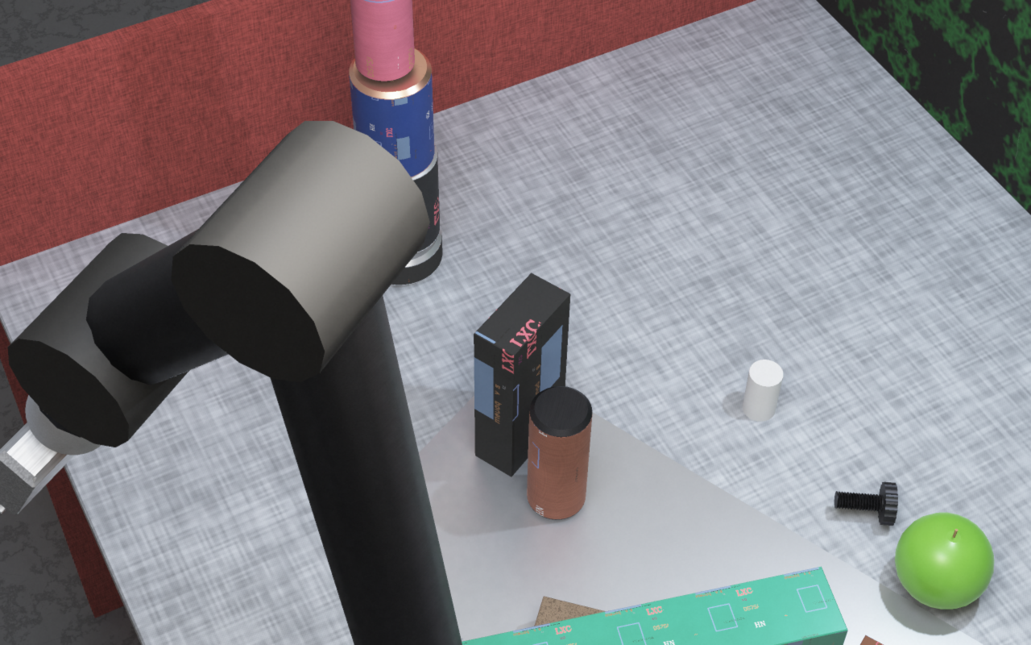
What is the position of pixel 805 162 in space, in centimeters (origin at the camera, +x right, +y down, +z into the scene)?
(31.0, -17.1, 177.2)

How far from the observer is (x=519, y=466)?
1.509m

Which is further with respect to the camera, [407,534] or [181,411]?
[181,411]

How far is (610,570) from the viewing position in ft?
4.739

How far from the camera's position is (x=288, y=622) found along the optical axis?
4.619ft

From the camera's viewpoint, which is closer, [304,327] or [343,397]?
[304,327]

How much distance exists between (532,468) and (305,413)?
2.323ft

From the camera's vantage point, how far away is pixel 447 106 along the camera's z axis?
5.958 feet

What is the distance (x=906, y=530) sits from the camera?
4.633 feet

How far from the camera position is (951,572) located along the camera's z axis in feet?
4.497

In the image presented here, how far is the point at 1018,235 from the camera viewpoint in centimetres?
170.8

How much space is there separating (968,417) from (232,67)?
0.786 metres

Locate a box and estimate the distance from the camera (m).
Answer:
(517, 368), 1.390 m

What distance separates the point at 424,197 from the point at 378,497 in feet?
2.689

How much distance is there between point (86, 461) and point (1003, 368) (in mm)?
870

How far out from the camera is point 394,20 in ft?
4.634

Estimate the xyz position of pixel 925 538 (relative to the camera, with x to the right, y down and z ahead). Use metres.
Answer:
(0.344, 0.181, 1.386)

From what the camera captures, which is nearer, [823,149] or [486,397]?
[486,397]
